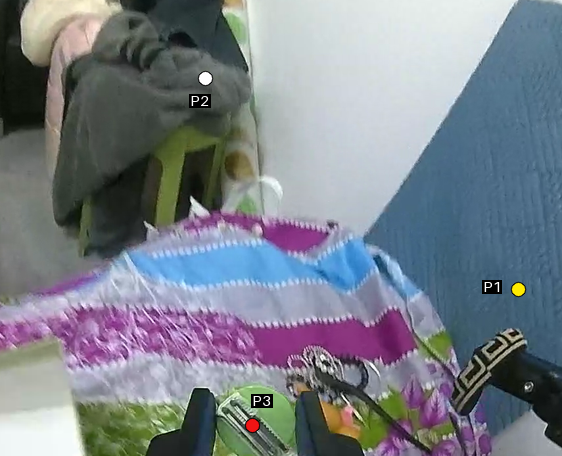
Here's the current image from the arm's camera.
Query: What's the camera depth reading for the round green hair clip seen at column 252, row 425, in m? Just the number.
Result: 0.110
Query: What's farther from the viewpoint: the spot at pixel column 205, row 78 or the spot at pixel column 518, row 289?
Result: spot at pixel column 205, row 78
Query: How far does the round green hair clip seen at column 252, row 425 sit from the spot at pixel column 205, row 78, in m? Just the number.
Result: 0.714
